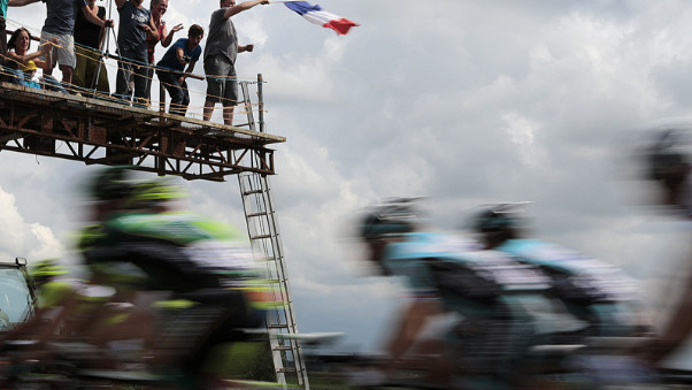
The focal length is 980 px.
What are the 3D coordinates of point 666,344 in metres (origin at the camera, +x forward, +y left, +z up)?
(4.59, -1.47, -0.69)

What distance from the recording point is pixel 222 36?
1612 cm

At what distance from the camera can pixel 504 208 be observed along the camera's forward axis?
222 inches

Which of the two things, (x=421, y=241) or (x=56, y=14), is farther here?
(x=56, y=14)

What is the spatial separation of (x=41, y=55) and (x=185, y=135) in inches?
119

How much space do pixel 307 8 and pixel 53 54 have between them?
5.20m

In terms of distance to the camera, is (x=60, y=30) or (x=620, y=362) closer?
(x=620, y=362)

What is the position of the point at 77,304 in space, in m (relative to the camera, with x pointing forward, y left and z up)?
(5.54, 1.53, -0.62)

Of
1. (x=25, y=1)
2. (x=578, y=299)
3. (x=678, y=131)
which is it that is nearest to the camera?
(x=678, y=131)

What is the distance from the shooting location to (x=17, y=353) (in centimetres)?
611

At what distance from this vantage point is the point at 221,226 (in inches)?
207

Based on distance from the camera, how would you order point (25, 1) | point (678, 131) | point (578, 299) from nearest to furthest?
point (678, 131) < point (578, 299) < point (25, 1)

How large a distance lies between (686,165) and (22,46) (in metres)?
11.2

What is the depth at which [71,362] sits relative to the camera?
229 inches

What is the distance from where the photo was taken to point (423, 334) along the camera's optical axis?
5312 millimetres

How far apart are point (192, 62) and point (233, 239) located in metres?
11.2

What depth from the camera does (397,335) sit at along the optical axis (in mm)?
5392

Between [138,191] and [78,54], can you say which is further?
[78,54]

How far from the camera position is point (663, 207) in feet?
15.2

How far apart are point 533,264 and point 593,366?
0.73 metres

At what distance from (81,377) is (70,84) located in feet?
30.0

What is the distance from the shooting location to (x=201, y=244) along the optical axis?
5.08 meters

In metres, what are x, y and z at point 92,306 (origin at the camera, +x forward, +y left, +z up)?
(5.47, 1.43, -0.63)
